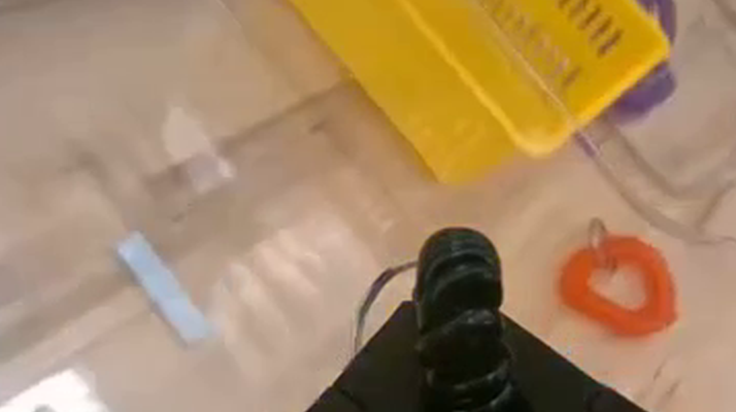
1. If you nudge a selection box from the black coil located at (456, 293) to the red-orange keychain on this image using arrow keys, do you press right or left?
right
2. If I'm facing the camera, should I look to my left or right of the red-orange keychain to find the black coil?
right
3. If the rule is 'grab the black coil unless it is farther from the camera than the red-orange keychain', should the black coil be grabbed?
yes
